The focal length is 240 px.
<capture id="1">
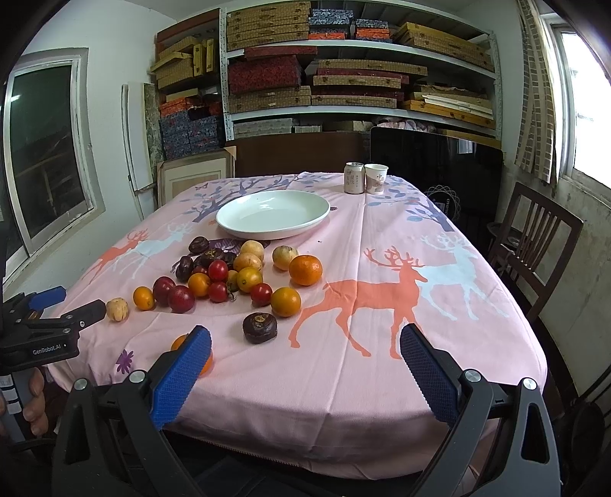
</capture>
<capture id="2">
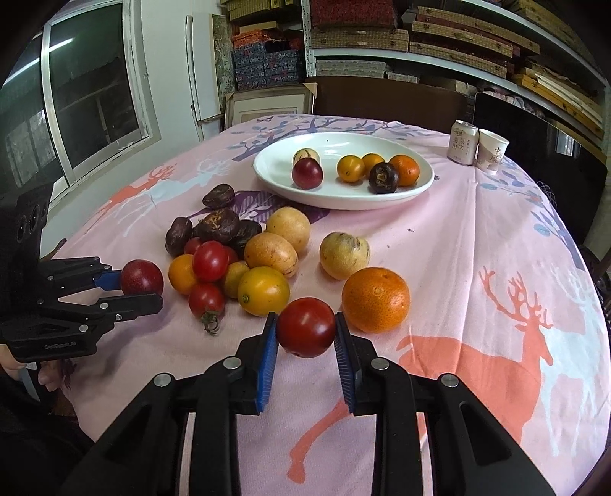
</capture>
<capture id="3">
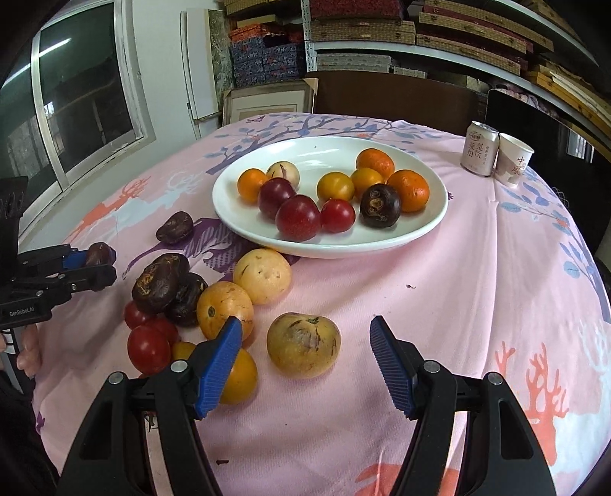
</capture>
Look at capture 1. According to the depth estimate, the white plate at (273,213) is 56.1 cm from the camera.
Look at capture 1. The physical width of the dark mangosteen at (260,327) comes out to 4.0 cm.
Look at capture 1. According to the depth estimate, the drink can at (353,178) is 66.1 cm from the camera.
